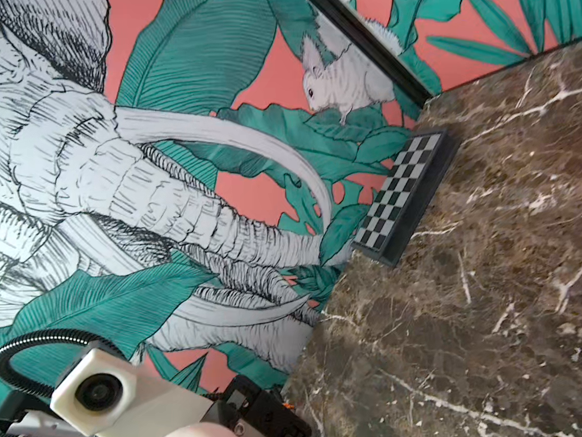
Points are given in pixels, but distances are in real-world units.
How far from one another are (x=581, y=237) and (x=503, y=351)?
14.1cm

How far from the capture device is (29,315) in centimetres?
66.4

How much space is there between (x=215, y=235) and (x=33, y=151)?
31.3 cm

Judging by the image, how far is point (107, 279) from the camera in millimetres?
694

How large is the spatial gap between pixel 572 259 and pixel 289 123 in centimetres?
57.9

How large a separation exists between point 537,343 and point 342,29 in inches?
27.56

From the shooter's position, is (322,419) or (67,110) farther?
(67,110)

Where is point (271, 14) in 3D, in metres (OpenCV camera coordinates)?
(-0.031, -0.372, 0.763)

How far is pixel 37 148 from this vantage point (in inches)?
25.94

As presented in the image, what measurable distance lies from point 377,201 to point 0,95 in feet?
2.120

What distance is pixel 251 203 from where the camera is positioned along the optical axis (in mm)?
761

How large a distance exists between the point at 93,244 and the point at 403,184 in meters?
0.575

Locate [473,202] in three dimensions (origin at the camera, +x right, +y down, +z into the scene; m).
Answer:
(0.279, -0.023, 0.509)

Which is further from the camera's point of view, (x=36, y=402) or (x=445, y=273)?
(x=445, y=273)

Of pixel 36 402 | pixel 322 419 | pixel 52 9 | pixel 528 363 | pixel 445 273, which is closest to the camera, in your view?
pixel 528 363

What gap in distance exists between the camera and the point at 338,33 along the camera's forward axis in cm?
80.5

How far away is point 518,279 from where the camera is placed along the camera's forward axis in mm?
377

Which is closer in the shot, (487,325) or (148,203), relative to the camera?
(487,325)

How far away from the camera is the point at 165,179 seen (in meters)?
0.715

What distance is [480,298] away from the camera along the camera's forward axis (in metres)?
0.412

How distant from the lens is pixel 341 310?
2.269 ft

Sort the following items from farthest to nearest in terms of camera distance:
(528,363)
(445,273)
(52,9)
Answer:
(52,9) → (445,273) → (528,363)

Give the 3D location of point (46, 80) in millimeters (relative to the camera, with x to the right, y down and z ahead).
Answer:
(-389, -203, 661)
